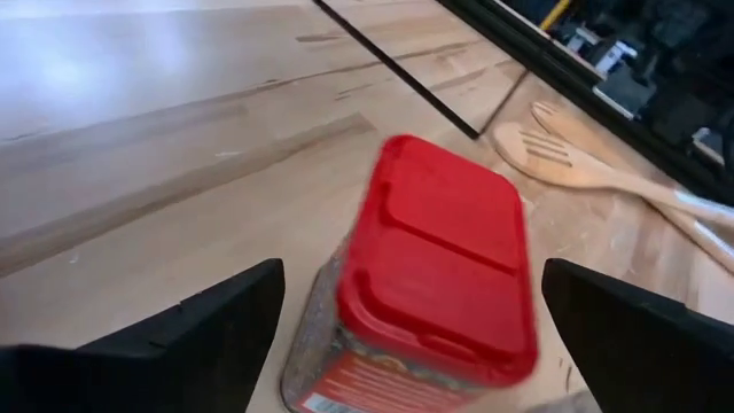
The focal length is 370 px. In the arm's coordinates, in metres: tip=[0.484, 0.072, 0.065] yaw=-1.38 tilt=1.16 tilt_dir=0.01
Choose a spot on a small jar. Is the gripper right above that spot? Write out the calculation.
Small jar: at (416, 332)
Going straight down, the gripper lands at: (405, 275)
Offset right in the image ≈ -0.007 m (as if seen from straight overhead; perspective puts the point's pixel right of the landing spot)
Offset up in the image ≈ -0.026 m
Image right, in the arm's axes = (cos(yaw), sin(yaw)) = (cos(-1.38), sin(-1.38)) = (0.190, -0.982)
Image up, in the arm's axes = (-sin(yaw), cos(yaw)) = (0.982, 0.190)
Move = offset right · image right + offset up · image up = -0.007 · (0.190, -0.982) + (-0.026) · (0.982, 0.190) = (-0.027, 0.002) m
Target = tip + move = (0.484, 0.072) + (-0.027, 0.002) = (0.457, 0.074) m
Length of the move = √((-0.027)² + 0.002²) = 0.027 m
Lined up (within 0.02 m)? 0.027 ≥ 0.02, so no
